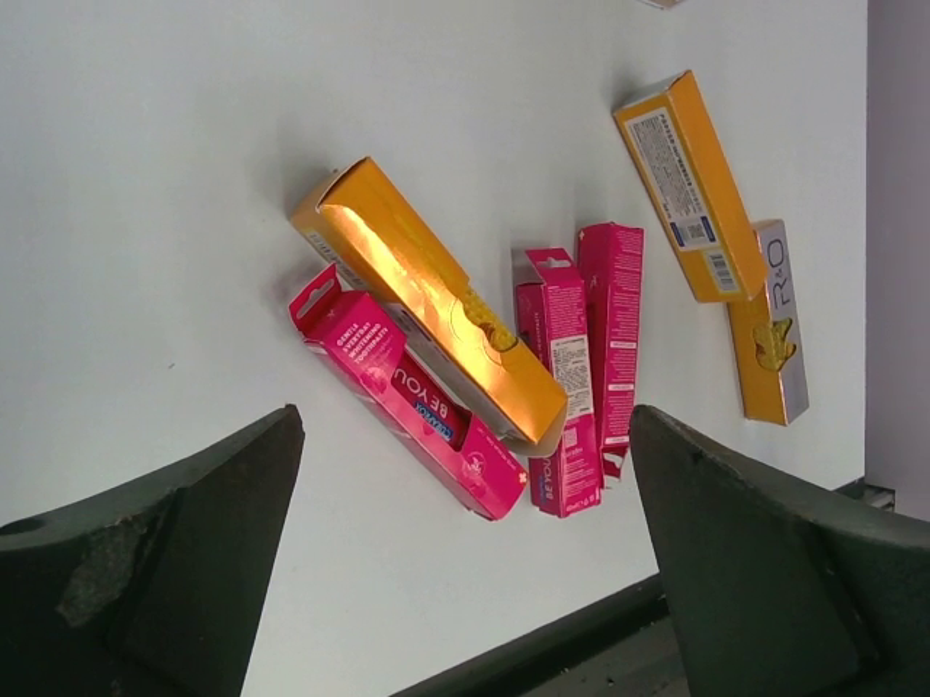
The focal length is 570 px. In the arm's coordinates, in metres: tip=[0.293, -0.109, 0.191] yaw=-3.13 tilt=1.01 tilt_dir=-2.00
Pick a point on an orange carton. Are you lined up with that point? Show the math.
Orange carton: pixel (356, 218)
Spot straight below the gripper: (277, 385)
Gap right in the picture ~ 0.023 m
Gap up in the picture ~ 0.081 m
Picture right, in the arm's axes = (cos(yaw), sin(yaw)) = (cos(-3.13), sin(-3.13)) = (-1.000, -0.012)
Picture up, in the arm's axes = (-sin(yaw), cos(yaw)) = (0.012, -1.000)
Move = gap right * picture right + gap up * picture up = 0.023 * (-1.000, -0.012) + 0.081 * (0.012, -1.000) = (-0.022, -0.081) m
Target = tip + move = (0.293, -0.109) + (-0.022, -0.081) = (0.271, -0.190) m
Length of the move = sqrt((-0.022)**2 + (-0.081)**2) = 0.084 m
Lined up (within 0.02 m)? 0.084 >= 0.02, so no
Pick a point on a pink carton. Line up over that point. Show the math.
Pink carton: pixel (343, 325)
Spot straight below the gripper: (277, 385)
Gap right in the picture ~ 0.023 m
Gap up in the picture ~ 0.030 m
Picture right, in the arm's axes = (cos(yaw), sin(yaw)) = (cos(-3.13), sin(-3.13)) = (-1.000, -0.012)
Picture up, in the arm's axes = (-sin(yaw), cos(yaw)) = (0.012, -1.000)
Move = gap right * picture right + gap up * picture up = 0.023 * (-1.000, -0.012) + 0.030 * (0.012, -1.000) = (-0.023, -0.030) m
Target = tip + move = (0.293, -0.109) + (-0.023, -0.030) = (0.270, -0.139) m
Length of the move = sqrt((-0.023)**2 + (-0.030)**2) = 0.038 m
Lined up before moving (within 0.02 m)? 0.038 >= 0.02, so no
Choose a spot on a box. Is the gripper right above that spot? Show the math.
Box: pixel (663, 122)
Spot straight below the gripper: (277, 385)
Gap right in the picture ~ 0.267 m
Gap up in the picture ~ 0.183 m
Picture right, in the arm's axes = (cos(yaw), sin(yaw)) = (cos(-3.13), sin(-3.13)) = (-1.000, -0.012)
Picture up, in the arm's axes = (-sin(yaw), cos(yaw)) = (0.012, -1.000)
Move = gap right * picture right + gap up * picture up = 0.267 * (-1.000, -0.012) + 0.183 * (0.012, -1.000) = (-0.265, -0.186) m
Target = tip + move = (0.293, -0.109) + (-0.265, -0.186) = (0.028, -0.295) m
Length of the move = sqrt((-0.265)**2 + (-0.186)**2) = 0.324 m
Lined up (within 0.02 m)? 0.324 >= 0.02, so no
